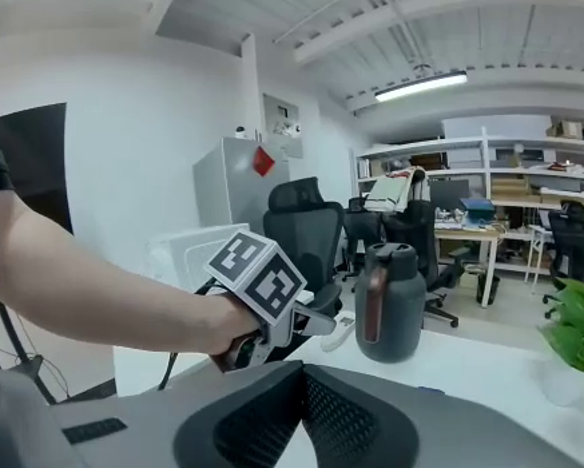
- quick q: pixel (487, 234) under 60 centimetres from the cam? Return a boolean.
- False
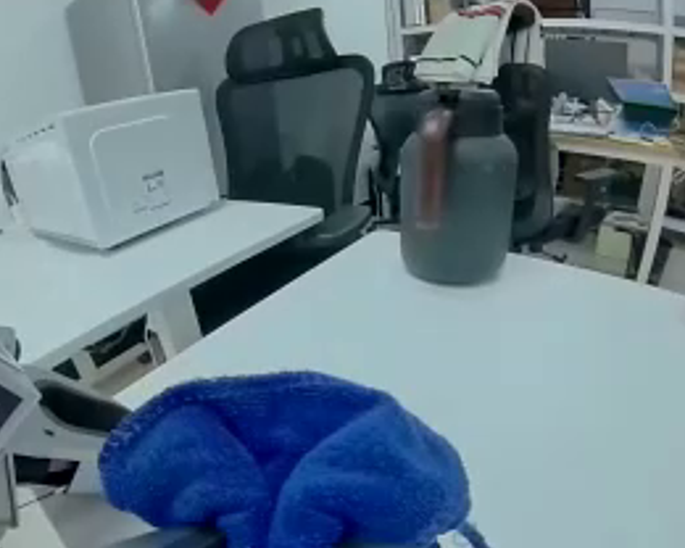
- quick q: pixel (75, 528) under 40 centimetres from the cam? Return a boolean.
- True
